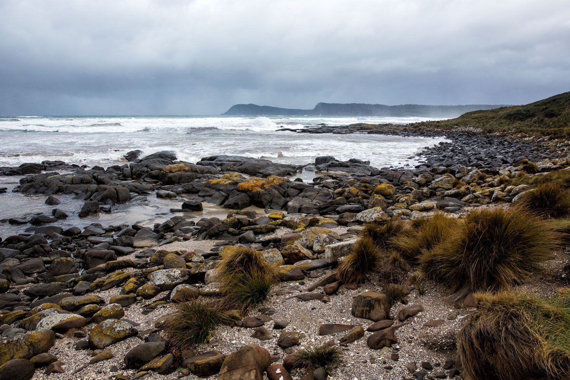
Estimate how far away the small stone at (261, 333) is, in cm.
362.1
